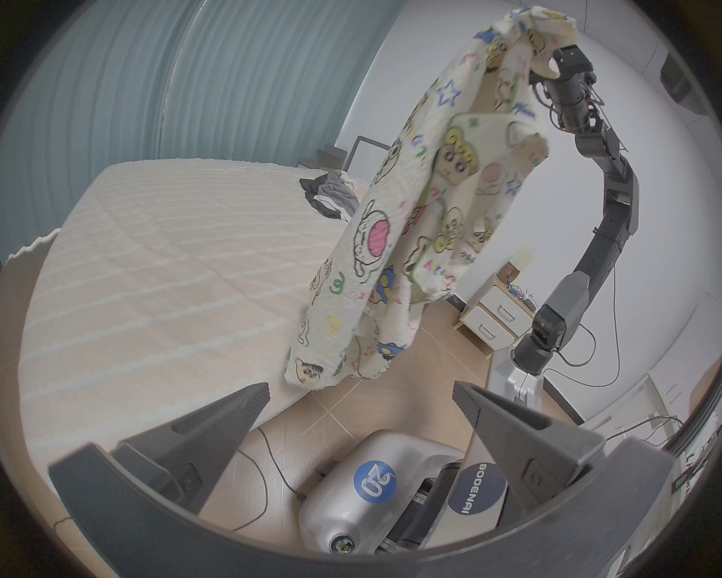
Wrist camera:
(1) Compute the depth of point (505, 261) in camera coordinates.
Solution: It's about 1215 millimetres away.
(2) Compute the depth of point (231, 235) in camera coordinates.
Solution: It's about 458 millimetres away.
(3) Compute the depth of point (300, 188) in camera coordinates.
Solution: It's about 989 millimetres away.
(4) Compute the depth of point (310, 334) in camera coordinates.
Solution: It's about 215 millimetres away.
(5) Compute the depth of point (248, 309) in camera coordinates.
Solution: It's about 318 millimetres away.
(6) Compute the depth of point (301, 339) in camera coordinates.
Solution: It's about 226 millimetres away.
